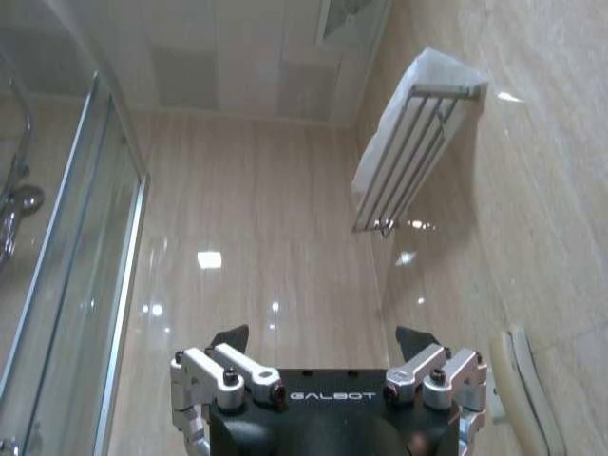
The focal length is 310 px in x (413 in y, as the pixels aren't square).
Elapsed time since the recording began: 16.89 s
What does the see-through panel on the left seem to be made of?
It seems to be made of clear glass with a metal frame.
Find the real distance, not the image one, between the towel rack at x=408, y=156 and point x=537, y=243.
About 41.8 cm, straight-line.
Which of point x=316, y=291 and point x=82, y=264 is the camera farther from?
Point x=316, y=291 is the more distant one.
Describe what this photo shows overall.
This is a view inside a bathroom with shiny beige walls and a light ceiling. A shower area with a handheld shower head is on the left, and a rack holding something white is mounted on the right wall. A robot gripper is at the bottom of the photo.
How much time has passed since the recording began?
16.89 seconds
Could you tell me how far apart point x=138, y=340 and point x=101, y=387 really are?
Approximately 16.4 cm.
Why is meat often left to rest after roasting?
Resting helps the meat hold on to its juices when it is cut.
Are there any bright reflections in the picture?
Yes, several bright spots of light reflect off the glossy walls.
